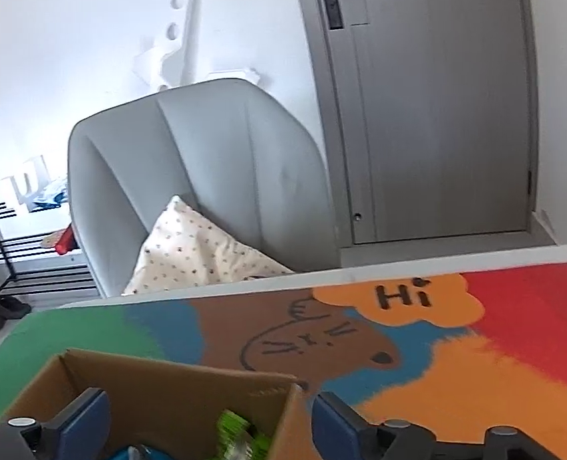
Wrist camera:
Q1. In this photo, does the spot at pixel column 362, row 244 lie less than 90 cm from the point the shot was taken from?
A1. No.

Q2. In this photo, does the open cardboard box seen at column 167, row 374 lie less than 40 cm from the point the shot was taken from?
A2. Yes.

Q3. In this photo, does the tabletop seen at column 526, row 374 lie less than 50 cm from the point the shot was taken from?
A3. Yes.

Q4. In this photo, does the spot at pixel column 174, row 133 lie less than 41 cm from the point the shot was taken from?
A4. No.

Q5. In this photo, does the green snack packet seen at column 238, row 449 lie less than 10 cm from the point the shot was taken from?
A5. No.

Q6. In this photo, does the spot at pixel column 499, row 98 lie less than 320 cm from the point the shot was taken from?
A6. Yes.

